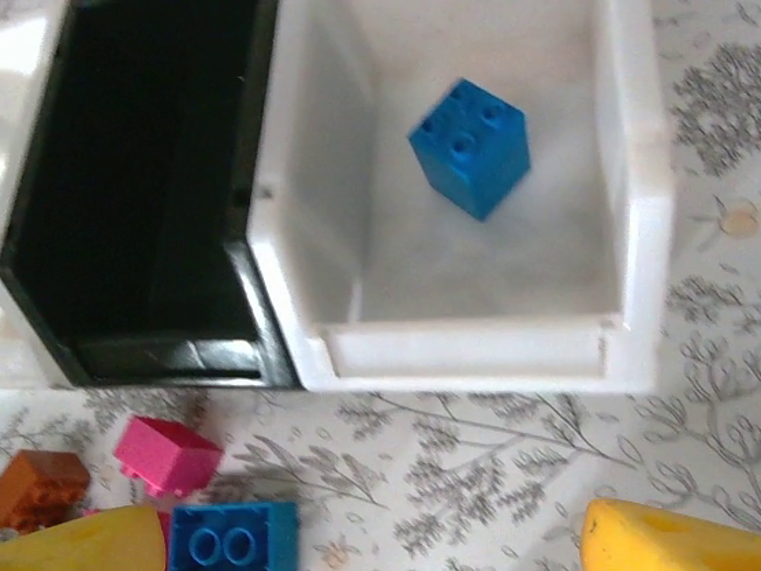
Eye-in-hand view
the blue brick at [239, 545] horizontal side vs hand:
left
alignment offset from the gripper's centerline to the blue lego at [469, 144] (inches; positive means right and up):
[1.5, 2.0]
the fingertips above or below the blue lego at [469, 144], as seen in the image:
below
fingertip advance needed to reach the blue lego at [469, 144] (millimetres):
134
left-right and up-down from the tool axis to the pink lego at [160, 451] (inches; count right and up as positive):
[-3.3, -2.6]
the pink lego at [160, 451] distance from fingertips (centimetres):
15.3
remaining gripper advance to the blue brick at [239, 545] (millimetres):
84
